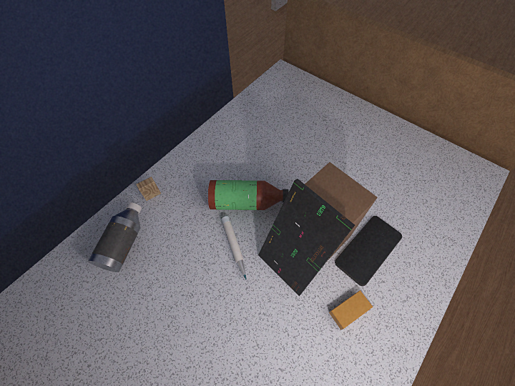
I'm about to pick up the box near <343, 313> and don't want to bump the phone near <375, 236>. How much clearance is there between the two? 1.5 cm.
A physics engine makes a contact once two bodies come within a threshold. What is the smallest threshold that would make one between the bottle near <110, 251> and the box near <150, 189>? 3.1 cm.
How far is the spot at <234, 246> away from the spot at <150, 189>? 23.8 cm.
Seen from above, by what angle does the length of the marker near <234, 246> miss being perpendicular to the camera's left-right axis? 19 degrees.
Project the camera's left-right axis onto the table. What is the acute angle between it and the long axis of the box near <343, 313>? 32 degrees.
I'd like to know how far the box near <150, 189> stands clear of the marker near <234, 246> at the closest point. 16.9 cm.
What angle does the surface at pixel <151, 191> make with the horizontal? 90 degrees.
